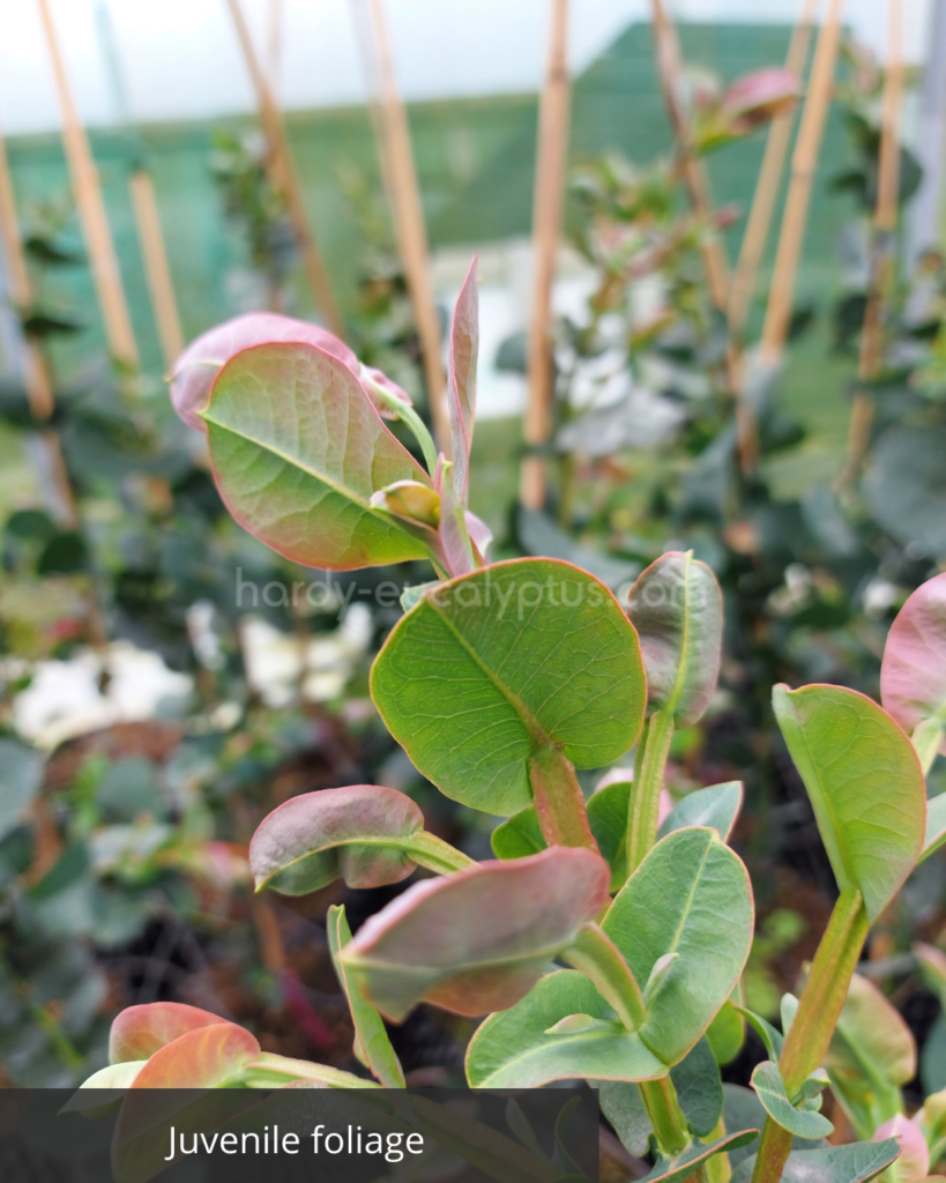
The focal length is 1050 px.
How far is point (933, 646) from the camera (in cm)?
21.0
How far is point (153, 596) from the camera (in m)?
0.743
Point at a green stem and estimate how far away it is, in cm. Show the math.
Pixel: (648, 789)
Endpoints: (630, 877), (664, 706)
Apparent span = sqrt((664 - 630)^2 + (877 - 706)^2) = 174 px
Physical span ≈ 3.5 cm
Distance = focal length * physical span / apparent span = 1050 * 3.5 / 174 = 21.1 cm
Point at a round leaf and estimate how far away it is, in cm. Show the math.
Pixel: (511, 679)
Endpoints: (386, 722), (637, 637)
Apparent span = sqrt((637 - 386)^2 + (722 - 637)^2) = 265 px
Physical span ≈ 4.5 cm
Distance = focal length * physical span / apparent span = 1050 * 4.5 / 265 = 17.8 cm
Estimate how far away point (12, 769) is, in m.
0.468
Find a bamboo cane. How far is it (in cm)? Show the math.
Pixel: (156, 265)
Endpoints: (140, 168), (172, 364)
Apparent span = sqrt((172 - 140)^2 + (364 - 168)^2) = 199 px
Physical span ≈ 15.8 cm
Distance = focal length * physical span / apparent span = 1050 * 15.8 / 199 = 83.4 cm
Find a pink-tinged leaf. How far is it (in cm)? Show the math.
Pixel: (477, 934)
Endpoints: (354, 983), (609, 877)
Apparent span = sqrt((609 - 354)^2 + (983 - 877)^2) = 276 px
Physical span ≈ 3.8 cm
Distance = focal length * physical span / apparent span = 1050 * 3.8 / 276 = 14.5 cm
